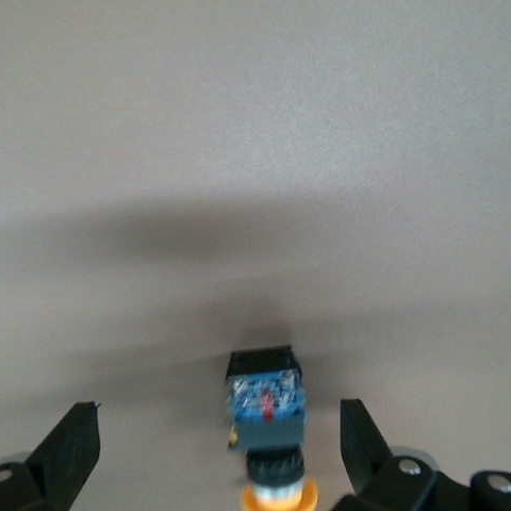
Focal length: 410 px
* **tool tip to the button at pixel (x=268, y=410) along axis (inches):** 0.8
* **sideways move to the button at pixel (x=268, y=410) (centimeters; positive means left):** -2.1
